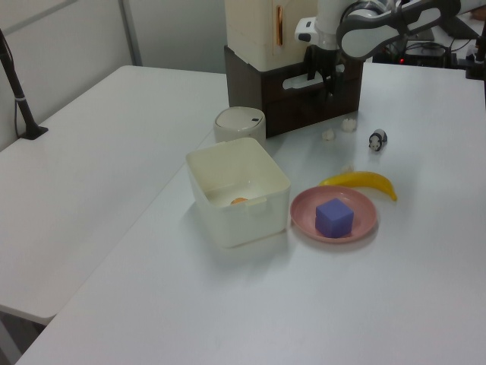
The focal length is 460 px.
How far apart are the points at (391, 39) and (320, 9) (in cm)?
20.2
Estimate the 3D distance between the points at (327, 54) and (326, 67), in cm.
5.1
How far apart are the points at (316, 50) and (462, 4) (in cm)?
37.5
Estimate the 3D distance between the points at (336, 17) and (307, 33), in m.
0.092
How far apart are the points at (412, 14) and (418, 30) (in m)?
0.036
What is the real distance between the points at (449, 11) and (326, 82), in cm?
38.8
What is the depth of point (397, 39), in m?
0.975
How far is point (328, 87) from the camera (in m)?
1.249
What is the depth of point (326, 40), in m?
1.133
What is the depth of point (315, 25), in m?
1.134
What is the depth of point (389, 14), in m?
0.952
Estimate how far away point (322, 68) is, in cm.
122.9
